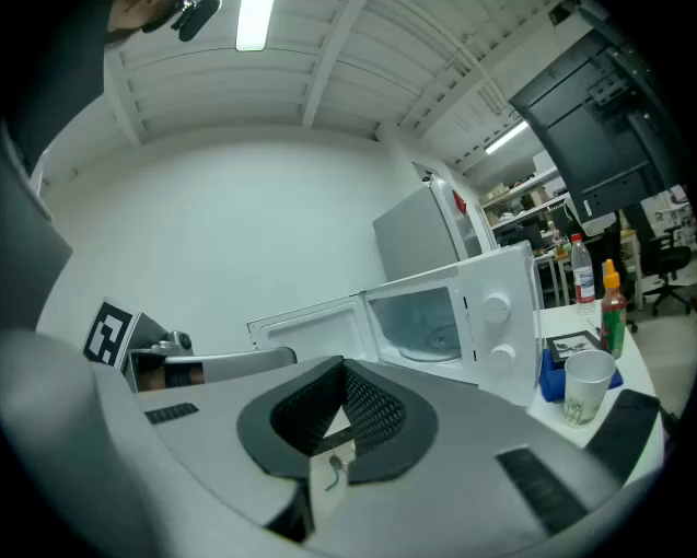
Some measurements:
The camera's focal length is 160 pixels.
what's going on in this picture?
a wide fisheye view past a gripper's gray and black jaws shows a white microwave with its door open, next to a white table with bottles and a cup, in a room with white walls.
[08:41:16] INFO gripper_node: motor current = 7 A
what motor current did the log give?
the log gave a motor current of 7 A.
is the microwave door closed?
no, the microwave door is open.
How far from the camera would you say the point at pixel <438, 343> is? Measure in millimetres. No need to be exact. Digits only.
455
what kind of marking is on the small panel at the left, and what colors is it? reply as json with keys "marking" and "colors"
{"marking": "blocky square marker pattern", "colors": ["black", "white"]}
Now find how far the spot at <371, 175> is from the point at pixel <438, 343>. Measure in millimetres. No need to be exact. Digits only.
1589
